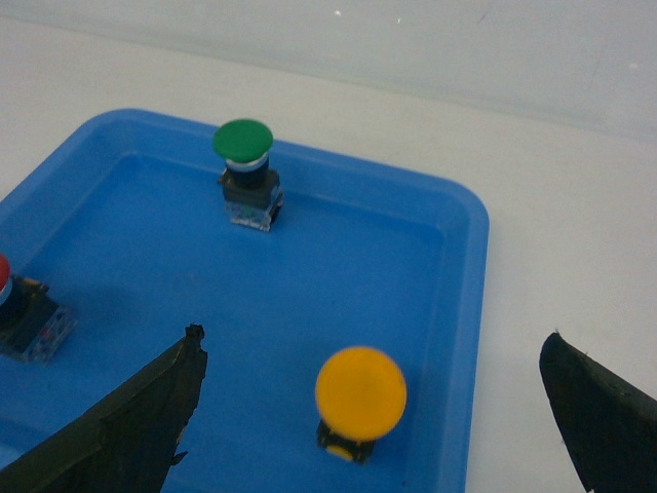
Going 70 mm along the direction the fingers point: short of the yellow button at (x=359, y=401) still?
no

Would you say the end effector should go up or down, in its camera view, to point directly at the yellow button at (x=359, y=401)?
down

